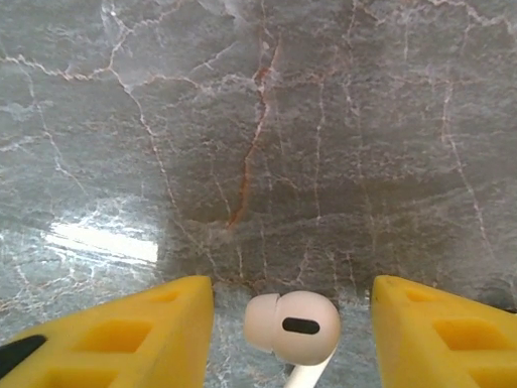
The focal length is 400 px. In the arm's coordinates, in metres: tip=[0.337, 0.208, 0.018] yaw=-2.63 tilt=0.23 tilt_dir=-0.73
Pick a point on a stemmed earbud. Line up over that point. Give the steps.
Stemmed earbud: pixel (292, 324)
Spot straight below the gripper: (292, 293)
Offset right in the image ≈ 0.000 m
Offset up in the image ≈ -0.001 m
Image right, in the arm's axes = (cos(yaw), sin(yaw)) = (cos(-2.63), sin(-2.63)) = (-0.872, -0.490)
Image up, in the arm's axes = (-sin(yaw), cos(yaw)) = (0.490, -0.872)
Move = offset right × image right + offset up × image up = 0.000 × (-0.872, -0.490) + (-0.001) × (0.490, -0.872) = (0.000, 0.001) m
Goal = tip + move = (0.337, 0.208) + (0.000, 0.001) = (0.337, 0.209) m
Distance to move = √(0.000² + 0.001²) = 0.001 m
Already lined up (within 0.02 m)? 0.001 < 0.02, so yes
